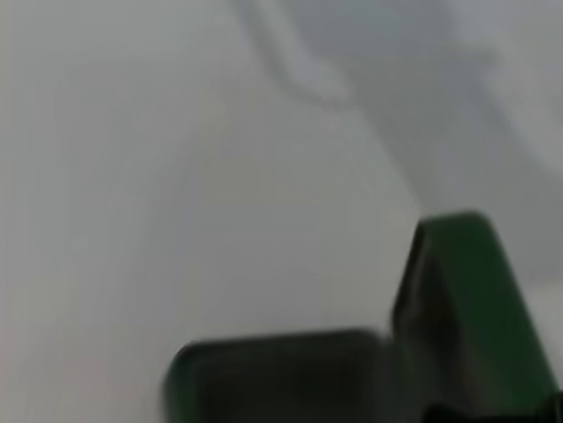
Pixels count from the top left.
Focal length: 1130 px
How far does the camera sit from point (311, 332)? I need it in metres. Its depth is about 0.336 metres.
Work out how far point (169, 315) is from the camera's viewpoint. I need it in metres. Maybe 0.330 metres.
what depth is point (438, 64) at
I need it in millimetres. Somewhere near 413 millimetres.
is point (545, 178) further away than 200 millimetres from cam Yes
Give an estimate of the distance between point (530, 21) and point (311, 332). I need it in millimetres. About 172 millimetres apart.
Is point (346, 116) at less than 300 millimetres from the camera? No
